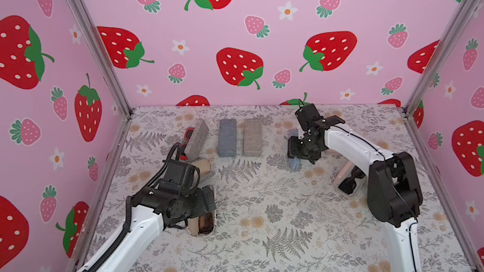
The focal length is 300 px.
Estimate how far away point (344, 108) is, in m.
1.252
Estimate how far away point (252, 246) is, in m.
0.884
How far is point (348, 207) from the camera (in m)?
0.963
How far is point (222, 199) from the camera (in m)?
0.978
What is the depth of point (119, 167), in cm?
106.1
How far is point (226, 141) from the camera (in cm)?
109.8
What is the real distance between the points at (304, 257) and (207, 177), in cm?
39.4
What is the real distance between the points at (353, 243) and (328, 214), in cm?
10.9
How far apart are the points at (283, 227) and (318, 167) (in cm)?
26.6
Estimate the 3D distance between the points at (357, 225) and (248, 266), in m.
0.362
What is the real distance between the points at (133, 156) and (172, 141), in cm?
15.0
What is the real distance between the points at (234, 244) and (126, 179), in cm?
44.5
